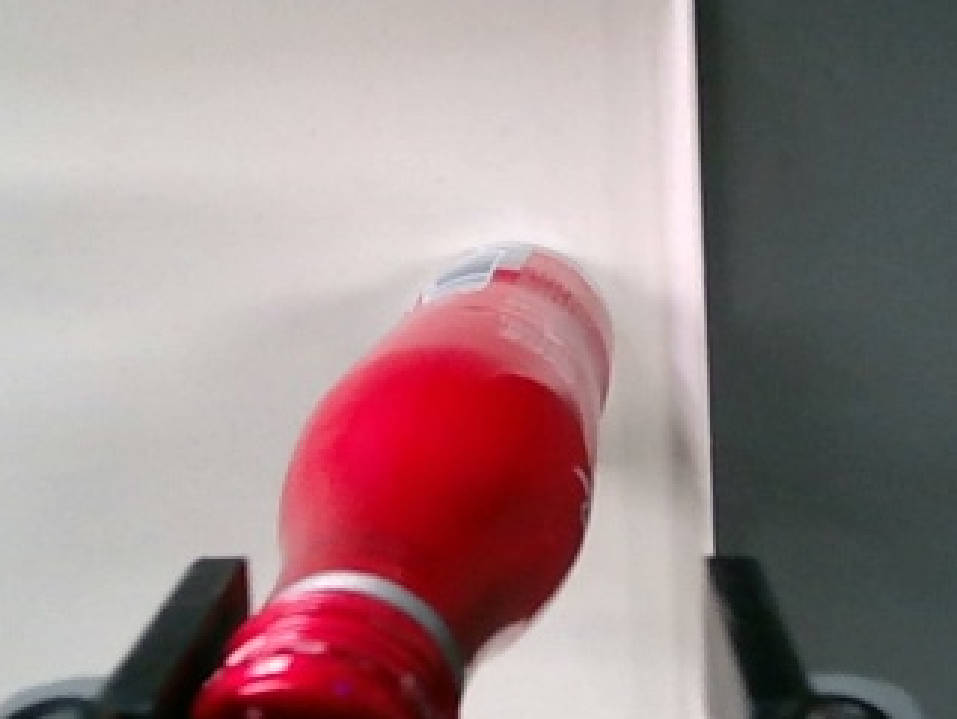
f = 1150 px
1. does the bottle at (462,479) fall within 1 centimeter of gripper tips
No.
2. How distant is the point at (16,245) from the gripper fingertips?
Roughly 20.5 centimeters.
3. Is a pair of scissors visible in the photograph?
No, there is no pair of scissors in view.
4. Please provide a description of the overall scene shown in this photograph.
A red bottle with a red cap and a silvery ring at its neck is seen from above against a plain, pale surface. Two dark gripper fingers are visible at the lower edge of the view, one on either side. A dark grey area lies beyond the straight edge of the pale surface on the right.
